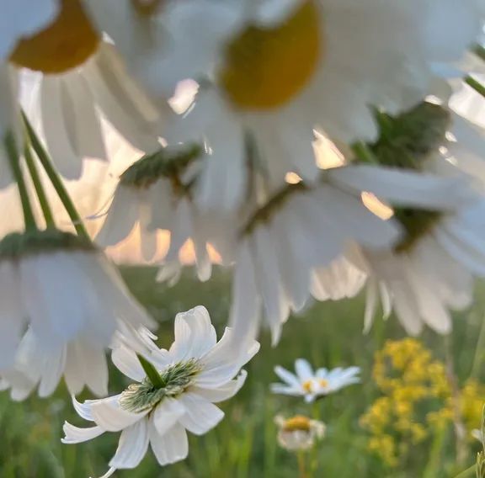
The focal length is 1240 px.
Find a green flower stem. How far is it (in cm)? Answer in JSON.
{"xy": [55, 179], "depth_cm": 21.7}
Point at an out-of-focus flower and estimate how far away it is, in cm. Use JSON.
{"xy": [320, 239], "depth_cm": 18.9}
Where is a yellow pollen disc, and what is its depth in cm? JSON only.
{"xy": [297, 423], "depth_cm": 58.2}
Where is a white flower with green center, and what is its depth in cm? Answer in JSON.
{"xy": [168, 392], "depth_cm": 27.7}
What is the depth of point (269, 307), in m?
0.20
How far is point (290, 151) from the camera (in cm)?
18.8
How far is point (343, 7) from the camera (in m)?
0.18
